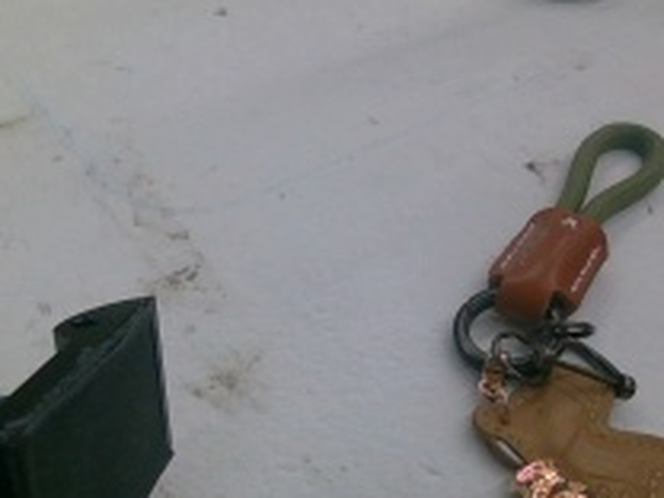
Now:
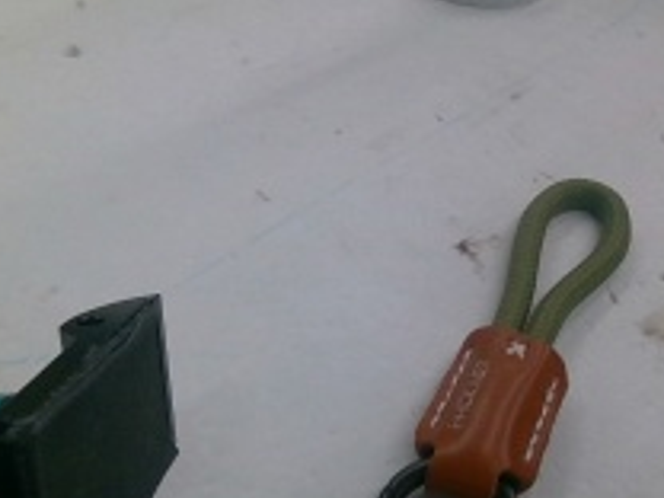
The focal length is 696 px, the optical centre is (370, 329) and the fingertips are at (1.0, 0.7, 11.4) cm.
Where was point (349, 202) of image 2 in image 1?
[441, 130]
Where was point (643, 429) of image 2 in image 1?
out of view
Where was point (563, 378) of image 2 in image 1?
[605, 248]
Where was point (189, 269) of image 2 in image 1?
[315, 164]
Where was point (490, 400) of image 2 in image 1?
[547, 250]
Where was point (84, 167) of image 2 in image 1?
[233, 91]
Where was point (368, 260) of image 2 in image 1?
[455, 168]
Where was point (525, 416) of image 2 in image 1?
[573, 261]
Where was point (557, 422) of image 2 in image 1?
[598, 274]
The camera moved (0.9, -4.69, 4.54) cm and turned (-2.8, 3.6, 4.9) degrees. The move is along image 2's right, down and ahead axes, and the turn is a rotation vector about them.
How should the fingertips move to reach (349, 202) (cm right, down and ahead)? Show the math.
Match in image 1: (441, 130)
Lens distortion: small
Without the rotation = (441, 130) rotated by (2.8, -3.6, -4.9) degrees = (379, 90)
Parallax in y = 90 - 202 = -112 px
Pixels from centre = 90 - 329 = -239 px
Depth = (focal length * move down - pixels from centre * move ahead) / parallax = (696 * (-4.69) - (-239) * 4.54) / (-112) = (-3264.24 - (-1085.06)) / (-112) = -2179.18 / (-112) = 19.5 cm
Right of the camera = (x - centre x) * depth / focal length = (349 - 370) * 19.5 / 696 = -0.6 cm
Down from the camera = (y - centre y) * depth / focal length = (202 - 329) * 19.5 / 696 = -3.6 cm
From the fingertips = (right, down, depth) - fingertips = (-0.6, -3.6, 19.5) - (1.0, 0.7, 11.4) = (-1.6, -4.3, 8.1) cm
Would the fingertips close on that exact spot? no
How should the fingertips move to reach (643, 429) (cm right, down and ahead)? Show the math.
Match in image 1: out of view, so can't triangulate
Depth by eye: about 15.0 cm
Right of the camera = (x - centre x) * depth / focal length = (643 - 370) * 15.0 / 696 = 5.9 cm
Down from the camera = (y - centre y) * depth / focal length = (429 - 329) * 15.0 / 696 = 2.2 cm
From the fingertips = (right, down, depth) - fingertips = (5.9, 2.2, 15.0) - (1.0, 0.7, 11.4) = (4.9, 1.5, 3.6) cm
Would the fingertips close on that exact spot? no
